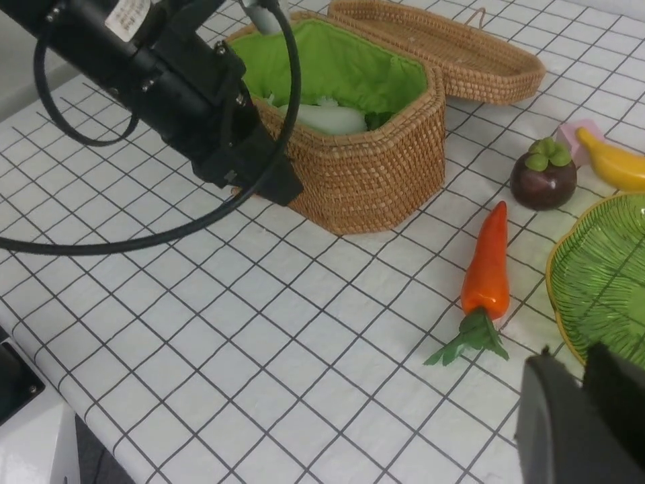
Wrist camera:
Comparing the point at <592, 247> and the point at <607, 116>, the smaller distance from the camera belongs to the point at <592, 247>.
From the look of it, the point at <481, 368> is 519mm from the camera.
The depth of the point at <155, 310> is 617mm.
Looking through the camera, the point at <586, 317> is about 533mm away.
